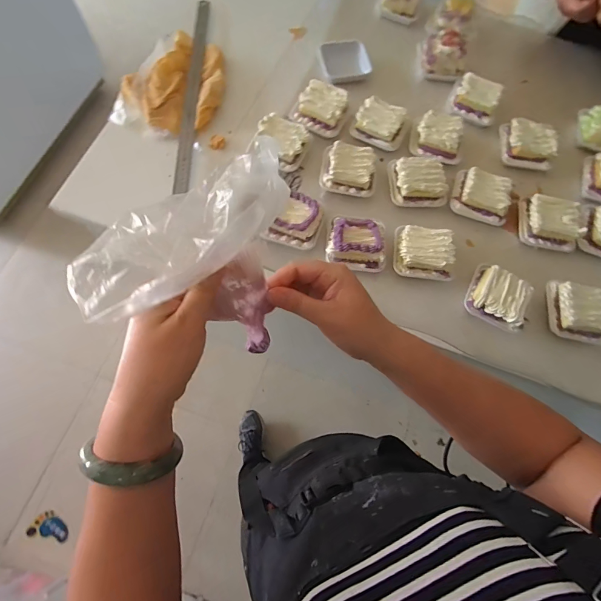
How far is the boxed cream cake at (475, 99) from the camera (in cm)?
70.6
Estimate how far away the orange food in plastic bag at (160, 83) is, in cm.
69.4
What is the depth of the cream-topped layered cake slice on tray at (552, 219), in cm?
61.6
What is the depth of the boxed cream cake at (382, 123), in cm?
66.9
